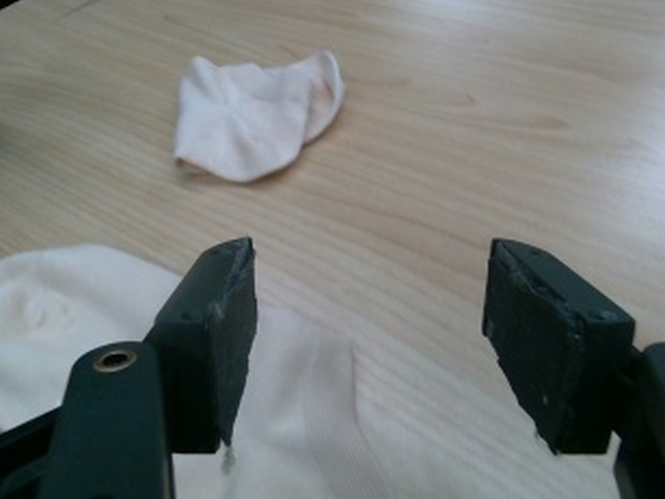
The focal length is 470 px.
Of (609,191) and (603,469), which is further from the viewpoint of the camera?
(609,191)

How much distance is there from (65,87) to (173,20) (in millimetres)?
100

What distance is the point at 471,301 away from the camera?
7.16 inches

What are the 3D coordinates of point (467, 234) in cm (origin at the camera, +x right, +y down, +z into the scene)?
(5.8, -0.7, 20.3)

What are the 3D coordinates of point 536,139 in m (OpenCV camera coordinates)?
(0.103, -0.056, 0.236)

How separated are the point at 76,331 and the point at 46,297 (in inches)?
1.20

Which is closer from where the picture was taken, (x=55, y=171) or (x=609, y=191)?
(x=609, y=191)

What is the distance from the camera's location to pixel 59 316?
198mm

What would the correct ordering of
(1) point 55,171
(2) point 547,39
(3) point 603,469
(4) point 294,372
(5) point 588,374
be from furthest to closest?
(2) point 547,39 → (1) point 55,171 → (4) point 294,372 → (3) point 603,469 → (5) point 588,374

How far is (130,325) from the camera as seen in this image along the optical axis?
0.188 metres

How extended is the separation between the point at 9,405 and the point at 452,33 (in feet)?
1.028

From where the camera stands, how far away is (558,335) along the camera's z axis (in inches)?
2.87

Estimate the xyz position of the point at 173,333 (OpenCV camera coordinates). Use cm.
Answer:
(-2.3, 1.2, 6.9)

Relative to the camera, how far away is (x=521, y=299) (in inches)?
3.30

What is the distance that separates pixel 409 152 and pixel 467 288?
0.281 feet

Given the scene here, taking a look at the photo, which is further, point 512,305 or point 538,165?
point 538,165

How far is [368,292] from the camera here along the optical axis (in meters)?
0.189

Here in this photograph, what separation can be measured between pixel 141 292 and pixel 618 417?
17.8 centimetres

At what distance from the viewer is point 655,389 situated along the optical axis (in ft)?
0.204

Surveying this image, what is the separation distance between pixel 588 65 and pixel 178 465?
11.47 inches

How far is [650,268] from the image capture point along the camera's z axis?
0.183 m

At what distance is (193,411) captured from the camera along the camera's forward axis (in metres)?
0.072

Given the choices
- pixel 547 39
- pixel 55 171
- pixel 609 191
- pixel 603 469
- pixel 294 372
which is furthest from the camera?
pixel 547 39
